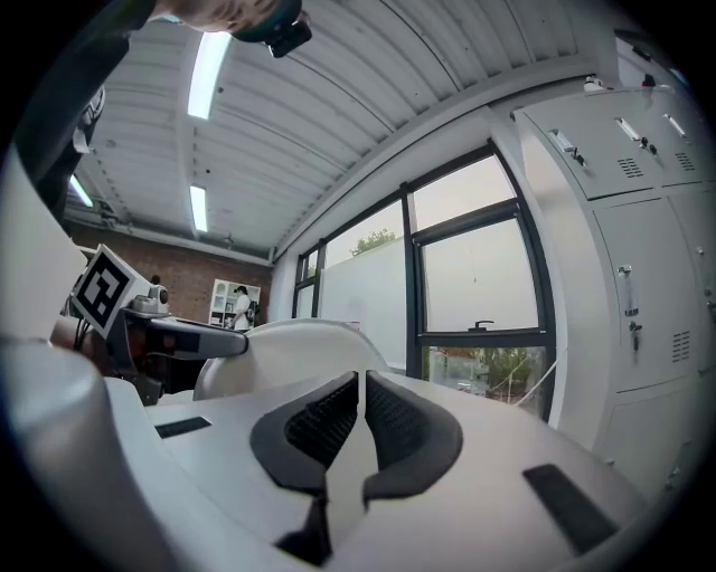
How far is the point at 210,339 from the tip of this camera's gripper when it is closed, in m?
0.15

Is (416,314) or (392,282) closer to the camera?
(416,314)

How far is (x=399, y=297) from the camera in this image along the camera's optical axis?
1579 millimetres

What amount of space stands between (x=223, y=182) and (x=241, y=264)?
2303mm

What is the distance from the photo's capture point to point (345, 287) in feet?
7.45

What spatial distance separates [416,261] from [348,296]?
1051 millimetres

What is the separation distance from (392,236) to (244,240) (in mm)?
3692

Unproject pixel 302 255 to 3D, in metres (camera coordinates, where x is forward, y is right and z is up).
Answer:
(3.660, -1.310, 0.723)

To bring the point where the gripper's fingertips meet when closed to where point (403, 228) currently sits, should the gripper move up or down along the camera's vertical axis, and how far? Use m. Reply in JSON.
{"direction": "up", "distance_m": 0.634}

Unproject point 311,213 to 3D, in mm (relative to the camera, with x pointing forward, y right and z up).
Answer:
(2518, -785, 1175)

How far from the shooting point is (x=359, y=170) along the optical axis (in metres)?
1.69

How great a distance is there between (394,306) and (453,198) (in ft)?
3.80

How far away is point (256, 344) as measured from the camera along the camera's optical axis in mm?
172

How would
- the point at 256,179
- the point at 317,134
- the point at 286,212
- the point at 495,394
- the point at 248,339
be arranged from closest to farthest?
1. the point at 248,339
2. the point at 495,394
3. the point at 317,134
4. the point at 256,179
5. the point at 286,212

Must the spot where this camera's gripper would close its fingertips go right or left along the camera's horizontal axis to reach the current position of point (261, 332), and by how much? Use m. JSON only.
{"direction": "left", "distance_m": 0.110}

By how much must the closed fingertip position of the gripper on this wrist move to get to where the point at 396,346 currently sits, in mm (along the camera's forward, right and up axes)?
(1404, 341, -505)

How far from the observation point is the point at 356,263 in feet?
7.19

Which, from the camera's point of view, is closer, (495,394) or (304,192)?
(495,394)

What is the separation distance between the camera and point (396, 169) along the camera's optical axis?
1.51 m

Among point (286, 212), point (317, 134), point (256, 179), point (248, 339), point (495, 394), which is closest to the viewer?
point (248, 339)

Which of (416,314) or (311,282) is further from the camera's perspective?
(311,282)

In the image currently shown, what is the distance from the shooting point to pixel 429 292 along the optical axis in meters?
1.35

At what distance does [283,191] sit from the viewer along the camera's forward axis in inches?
86.99

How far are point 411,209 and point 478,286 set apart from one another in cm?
102.1

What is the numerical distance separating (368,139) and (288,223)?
7.260ft

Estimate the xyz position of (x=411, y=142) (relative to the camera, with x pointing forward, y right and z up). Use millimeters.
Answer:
(1287, 481, 1388)

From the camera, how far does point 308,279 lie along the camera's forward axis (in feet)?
10.23
